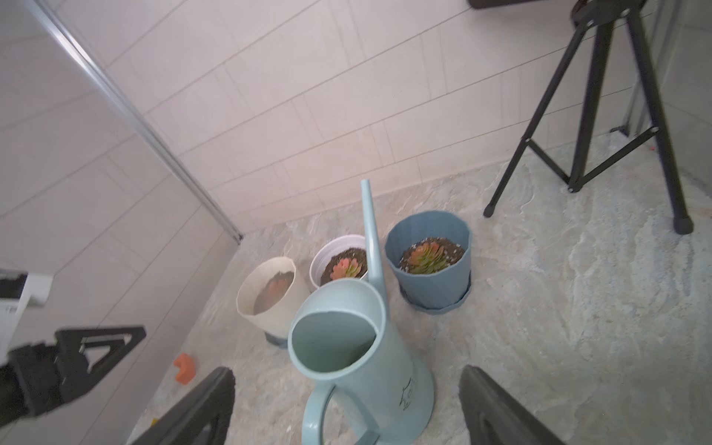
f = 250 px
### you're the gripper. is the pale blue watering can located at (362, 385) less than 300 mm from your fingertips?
yes

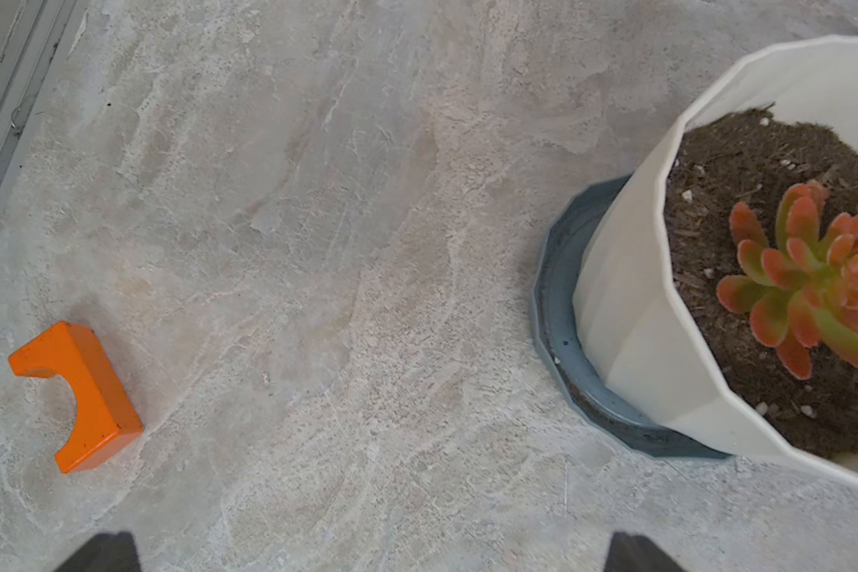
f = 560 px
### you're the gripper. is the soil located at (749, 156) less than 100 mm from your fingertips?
no

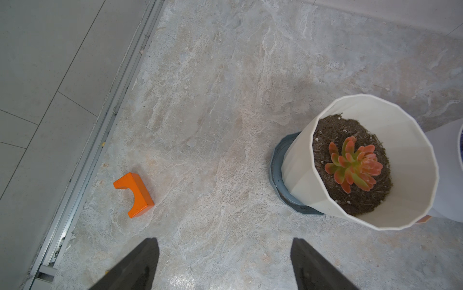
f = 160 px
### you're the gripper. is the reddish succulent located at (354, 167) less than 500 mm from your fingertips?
yes

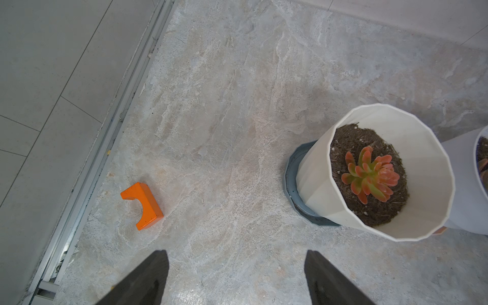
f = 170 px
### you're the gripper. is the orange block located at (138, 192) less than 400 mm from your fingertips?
yes

